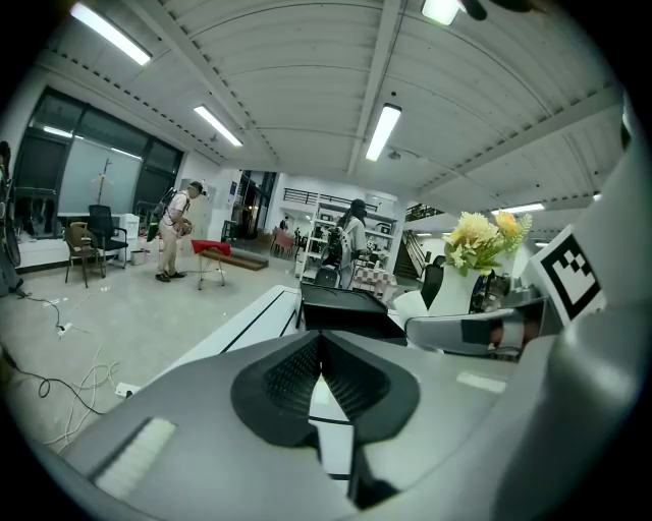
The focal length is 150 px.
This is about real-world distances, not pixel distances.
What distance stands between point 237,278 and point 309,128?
3003mm

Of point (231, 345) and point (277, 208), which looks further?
point (277, 208)

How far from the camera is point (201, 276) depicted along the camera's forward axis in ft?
7.195

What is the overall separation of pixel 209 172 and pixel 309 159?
272.4 cm

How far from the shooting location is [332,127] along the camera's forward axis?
209.5 cm

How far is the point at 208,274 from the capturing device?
239.8 centimetres

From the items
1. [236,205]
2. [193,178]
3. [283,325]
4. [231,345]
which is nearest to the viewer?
[231,345]

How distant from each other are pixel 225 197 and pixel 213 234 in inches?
47.09

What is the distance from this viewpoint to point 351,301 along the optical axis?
1.396 ft

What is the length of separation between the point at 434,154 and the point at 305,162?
9.589 feet

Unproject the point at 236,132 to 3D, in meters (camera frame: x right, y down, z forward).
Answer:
(-1.757, -2.561, 2.336)

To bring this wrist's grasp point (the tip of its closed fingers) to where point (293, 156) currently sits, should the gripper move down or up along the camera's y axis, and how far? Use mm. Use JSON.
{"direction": "up", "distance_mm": 2564}

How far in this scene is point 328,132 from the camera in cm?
220.7

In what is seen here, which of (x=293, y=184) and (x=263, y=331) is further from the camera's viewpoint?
(x=293, y=184)

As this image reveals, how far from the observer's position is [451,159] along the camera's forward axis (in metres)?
1.920

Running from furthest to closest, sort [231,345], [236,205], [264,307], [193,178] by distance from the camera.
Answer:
[236,205] > [193,178] > [264,307] > [231,345]

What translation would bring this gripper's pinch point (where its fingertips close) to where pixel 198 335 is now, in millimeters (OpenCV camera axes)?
(-1170, 658, 989)

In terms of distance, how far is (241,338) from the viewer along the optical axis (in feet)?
0.865

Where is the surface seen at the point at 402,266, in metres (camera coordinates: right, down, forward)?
(2.521, 0.234, 4.565)

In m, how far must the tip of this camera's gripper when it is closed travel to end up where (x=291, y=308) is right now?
0.372

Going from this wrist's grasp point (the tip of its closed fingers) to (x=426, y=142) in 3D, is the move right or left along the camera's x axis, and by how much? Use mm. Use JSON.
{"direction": "right", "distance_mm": 1623}

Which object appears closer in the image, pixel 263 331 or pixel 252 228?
pixel 263 331

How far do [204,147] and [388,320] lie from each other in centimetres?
505.9

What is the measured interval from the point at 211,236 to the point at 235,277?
196.1 centimetres

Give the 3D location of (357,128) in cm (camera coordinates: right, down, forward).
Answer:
(53.5, -209.1, 199.7)

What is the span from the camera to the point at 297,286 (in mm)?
3047

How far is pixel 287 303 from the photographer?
1.569ft
